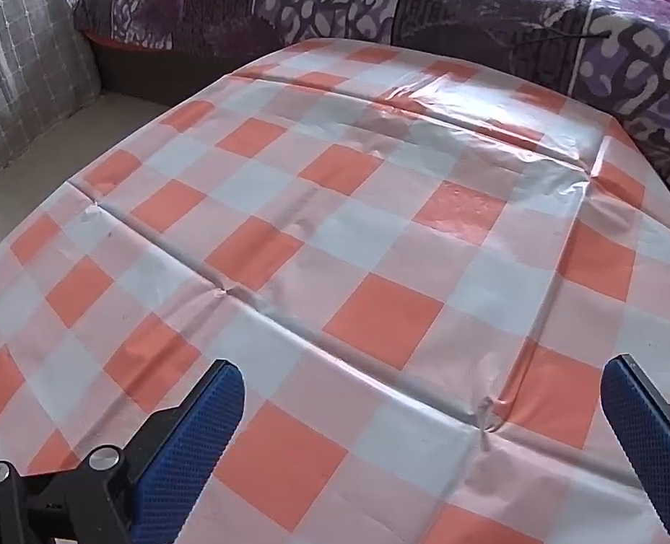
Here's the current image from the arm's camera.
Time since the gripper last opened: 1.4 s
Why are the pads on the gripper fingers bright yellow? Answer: They aren't yellow; they're blue.
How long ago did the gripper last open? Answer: 1.4 s ago
What is the distance between the camera and the orange-and-white checked cloth at (359, 269)? Answer: 302 millimeters
Camera-to-surface at (151, 161) range? Answer: 424 millimeters
If I'm looking through this camera, how far away is the surface at (616, 97)? Answer: 421 millimeters
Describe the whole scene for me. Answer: A shiny checked cover with visible fold creases is spread over a broad surface with nothing set on it. Patterned purple fabric runs along the back, and a pale checked fabric hangs at the upper left. Two gripper fingers reach in from the bottom corners.
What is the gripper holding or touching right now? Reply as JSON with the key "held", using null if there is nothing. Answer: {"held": null}
Distance of the surface at (458, 65) from camera < 200 millimeters? Answer: no
